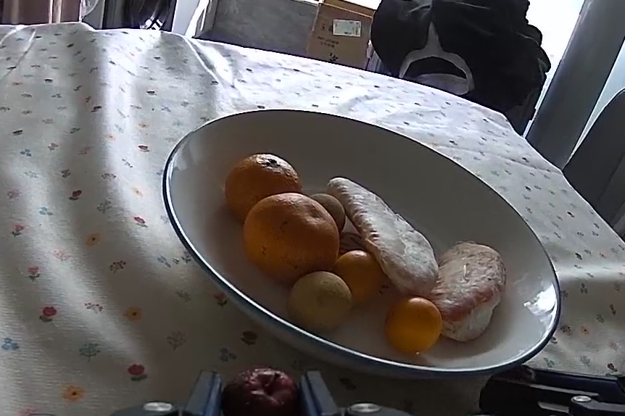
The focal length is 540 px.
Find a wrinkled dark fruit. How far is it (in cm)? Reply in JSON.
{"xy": [259, 401], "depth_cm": 12.9}
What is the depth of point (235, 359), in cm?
21.7
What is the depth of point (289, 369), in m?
0.220
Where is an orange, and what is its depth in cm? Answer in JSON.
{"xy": [291, 235], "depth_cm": 23.2}
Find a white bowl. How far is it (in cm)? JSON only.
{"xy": [452, 206], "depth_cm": 31.8}
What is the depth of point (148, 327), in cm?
22.0
